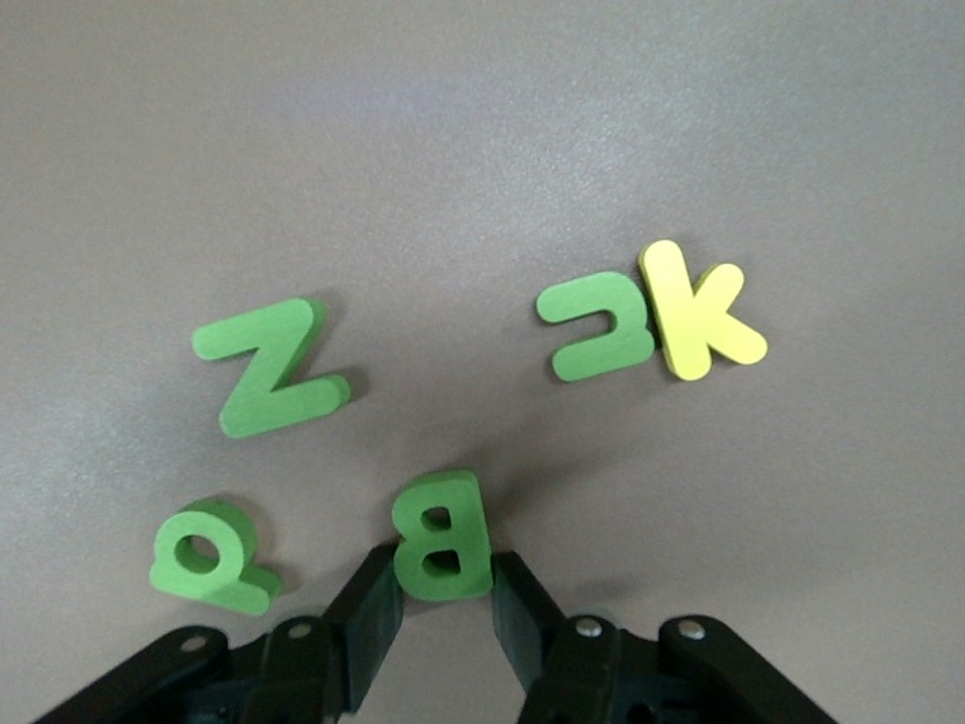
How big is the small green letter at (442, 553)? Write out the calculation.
Physical size ≈ 3.3 cm
Endpoints: (438, 473), (445, 599)
Apparent size = √((445 - 438)² + (599 - 473)²) = 126 px
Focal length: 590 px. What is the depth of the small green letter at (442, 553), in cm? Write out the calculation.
Depth = focal length · physical size / apparent size = 590 · 3.3 / 126 = 15.5 cm
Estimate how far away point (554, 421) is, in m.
0.147
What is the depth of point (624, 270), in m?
0.142
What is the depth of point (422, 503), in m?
0.145
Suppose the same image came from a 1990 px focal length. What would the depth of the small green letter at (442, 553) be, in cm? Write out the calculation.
Depth = focal length · physical size / apparent size = 1990 · 3.3 / 126 = 52.1 cm
